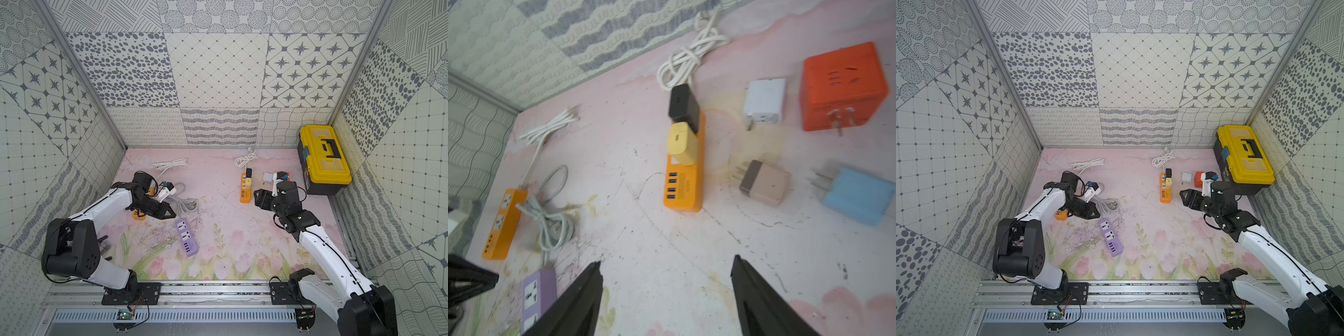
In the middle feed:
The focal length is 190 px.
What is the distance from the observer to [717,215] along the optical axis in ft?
0.875

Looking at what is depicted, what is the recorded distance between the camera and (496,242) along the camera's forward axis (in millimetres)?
431

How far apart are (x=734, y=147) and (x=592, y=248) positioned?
0.300m

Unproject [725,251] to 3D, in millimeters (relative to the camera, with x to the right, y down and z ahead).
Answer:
(69, 100, 248)

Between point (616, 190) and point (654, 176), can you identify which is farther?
point (616, 190)

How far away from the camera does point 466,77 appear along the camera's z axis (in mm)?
582

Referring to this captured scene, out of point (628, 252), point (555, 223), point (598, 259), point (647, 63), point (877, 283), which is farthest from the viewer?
point (647, 63)

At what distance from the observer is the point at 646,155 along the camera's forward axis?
356mm

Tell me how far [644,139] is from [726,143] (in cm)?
15.9

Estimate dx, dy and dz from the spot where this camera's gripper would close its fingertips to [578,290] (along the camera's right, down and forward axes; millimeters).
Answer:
(-35, -4, -22)

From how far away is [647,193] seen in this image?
1.077 feet

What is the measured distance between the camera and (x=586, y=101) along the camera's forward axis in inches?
20.05

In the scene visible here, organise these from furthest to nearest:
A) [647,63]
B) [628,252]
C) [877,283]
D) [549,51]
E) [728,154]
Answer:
1. [549,51]
2. [647,63]
3. [628,252]
4. [728,154]
5. [877,283]

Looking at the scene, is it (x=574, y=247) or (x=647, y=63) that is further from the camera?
(x=647, y=63)

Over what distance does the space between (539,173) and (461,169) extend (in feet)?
1.006

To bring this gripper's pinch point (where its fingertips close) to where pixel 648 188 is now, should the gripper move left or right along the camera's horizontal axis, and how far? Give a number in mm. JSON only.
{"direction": "left", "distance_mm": 38}

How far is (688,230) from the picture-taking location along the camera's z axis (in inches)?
10.92

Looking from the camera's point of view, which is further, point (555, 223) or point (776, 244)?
point (555, 223)

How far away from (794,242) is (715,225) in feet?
0.296

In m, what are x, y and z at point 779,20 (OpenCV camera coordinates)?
(0.182, -0.232, 0.321)

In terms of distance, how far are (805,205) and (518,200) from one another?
60.8 centimetres

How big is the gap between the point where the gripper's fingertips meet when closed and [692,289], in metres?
0.186

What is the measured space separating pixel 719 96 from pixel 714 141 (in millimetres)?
78

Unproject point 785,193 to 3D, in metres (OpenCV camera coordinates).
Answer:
(0.140, 0.029, 0.240)

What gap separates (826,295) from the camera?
0.196 m

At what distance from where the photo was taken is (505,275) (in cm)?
42.9

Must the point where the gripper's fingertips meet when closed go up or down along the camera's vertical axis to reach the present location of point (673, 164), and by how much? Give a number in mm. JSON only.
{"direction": "up", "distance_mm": 54}
